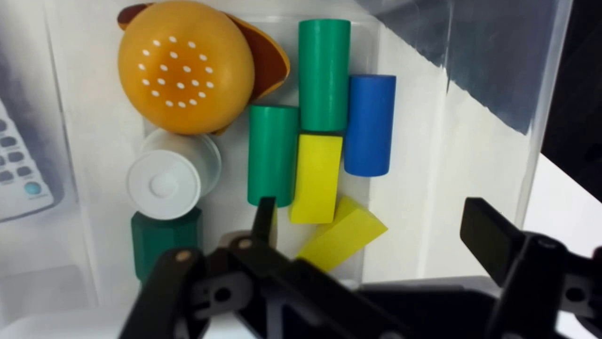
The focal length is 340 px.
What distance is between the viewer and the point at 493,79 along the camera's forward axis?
23.7 cm

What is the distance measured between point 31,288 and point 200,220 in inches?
5.07

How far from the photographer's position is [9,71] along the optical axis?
0.19 metres

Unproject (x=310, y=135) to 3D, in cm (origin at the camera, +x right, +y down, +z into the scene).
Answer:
(0.4, -2.1, 20.8)

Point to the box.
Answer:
(548, 108)

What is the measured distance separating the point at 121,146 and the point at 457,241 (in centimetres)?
25.2

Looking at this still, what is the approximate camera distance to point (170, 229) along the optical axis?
0.19 m

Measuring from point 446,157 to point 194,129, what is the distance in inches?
6.87

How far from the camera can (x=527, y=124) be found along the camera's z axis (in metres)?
0.25

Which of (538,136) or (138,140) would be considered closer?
(138,140)

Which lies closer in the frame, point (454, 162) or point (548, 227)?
point (454, 162)

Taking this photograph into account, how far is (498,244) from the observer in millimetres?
130

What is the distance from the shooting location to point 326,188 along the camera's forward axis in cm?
22.1

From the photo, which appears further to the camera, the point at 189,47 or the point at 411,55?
the point at 411,55

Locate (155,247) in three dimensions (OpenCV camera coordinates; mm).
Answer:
(-83, 43, 193)

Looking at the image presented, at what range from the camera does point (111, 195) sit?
218 mm

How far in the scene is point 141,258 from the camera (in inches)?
7.72

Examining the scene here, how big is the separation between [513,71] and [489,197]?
94 mm
